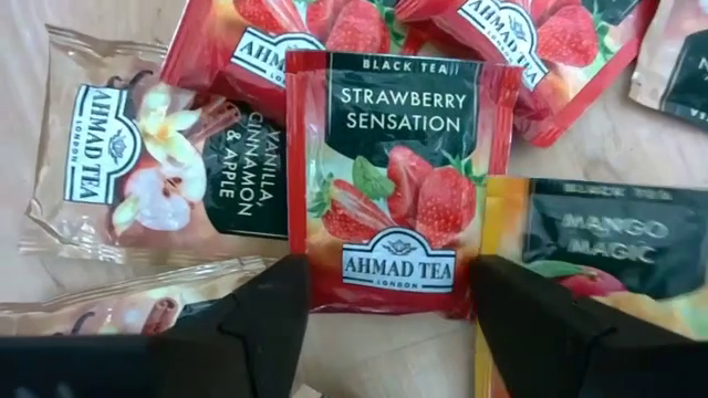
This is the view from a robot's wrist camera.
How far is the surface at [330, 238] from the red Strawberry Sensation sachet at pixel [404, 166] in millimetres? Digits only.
26
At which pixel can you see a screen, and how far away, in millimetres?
Not in view
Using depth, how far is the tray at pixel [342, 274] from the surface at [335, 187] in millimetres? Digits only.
No tray in view
